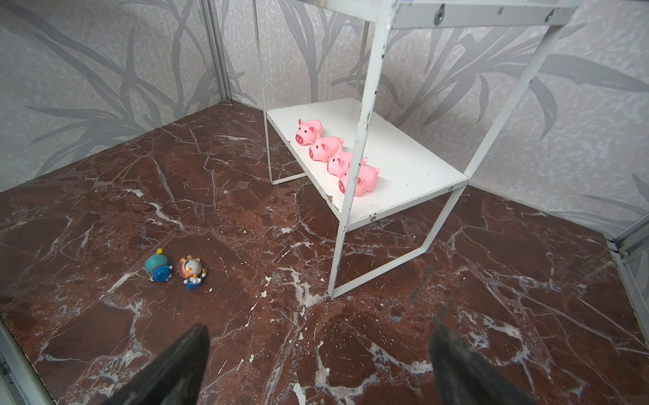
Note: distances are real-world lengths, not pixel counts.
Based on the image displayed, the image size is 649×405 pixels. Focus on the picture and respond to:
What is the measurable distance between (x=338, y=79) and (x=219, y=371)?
676 mm

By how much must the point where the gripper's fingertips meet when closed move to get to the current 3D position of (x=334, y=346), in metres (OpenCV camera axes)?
(0.026, 0.132, 0.219)

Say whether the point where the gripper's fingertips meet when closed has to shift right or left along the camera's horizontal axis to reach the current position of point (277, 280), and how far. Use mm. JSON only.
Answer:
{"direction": "left", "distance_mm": 62}

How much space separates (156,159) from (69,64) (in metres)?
0.269

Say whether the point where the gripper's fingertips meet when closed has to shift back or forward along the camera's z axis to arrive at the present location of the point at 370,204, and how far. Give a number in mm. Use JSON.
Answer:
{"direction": "forward", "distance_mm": 172}

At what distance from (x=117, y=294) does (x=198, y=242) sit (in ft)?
0.422

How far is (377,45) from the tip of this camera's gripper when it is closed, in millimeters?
151

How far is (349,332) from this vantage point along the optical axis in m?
0.326

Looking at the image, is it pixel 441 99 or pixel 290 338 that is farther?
pixel 441 99

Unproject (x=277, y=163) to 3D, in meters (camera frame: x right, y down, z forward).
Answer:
(-0.101, -0.099, 0.598)

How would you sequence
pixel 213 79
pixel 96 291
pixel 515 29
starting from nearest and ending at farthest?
pixel 96 291
pixel 515 29
pixel 213 79

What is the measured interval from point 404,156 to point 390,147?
0.089 ft

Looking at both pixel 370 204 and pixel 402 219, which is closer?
pixel 370 204

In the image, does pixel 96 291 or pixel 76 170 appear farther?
pixel 76 170

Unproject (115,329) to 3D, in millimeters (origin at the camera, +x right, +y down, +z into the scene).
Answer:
(-275, 161, 313)

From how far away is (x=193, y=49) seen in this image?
758 millimetres

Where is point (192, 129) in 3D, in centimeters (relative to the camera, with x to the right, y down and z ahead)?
(-37.7, -21.2, 69.5)

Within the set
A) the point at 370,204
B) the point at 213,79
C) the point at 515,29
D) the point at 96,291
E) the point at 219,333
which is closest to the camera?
the point at 370,204

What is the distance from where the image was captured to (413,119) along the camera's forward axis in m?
0.610

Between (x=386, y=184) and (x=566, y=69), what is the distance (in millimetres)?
449

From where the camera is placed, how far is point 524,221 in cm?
49.9

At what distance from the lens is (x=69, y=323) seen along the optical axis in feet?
1.031

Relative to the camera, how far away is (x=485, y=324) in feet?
1.125

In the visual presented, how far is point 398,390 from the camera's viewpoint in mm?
282

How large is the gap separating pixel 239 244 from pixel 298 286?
5.26 inches

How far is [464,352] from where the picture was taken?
74 millimetres

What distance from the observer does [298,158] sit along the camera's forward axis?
1.103 feet
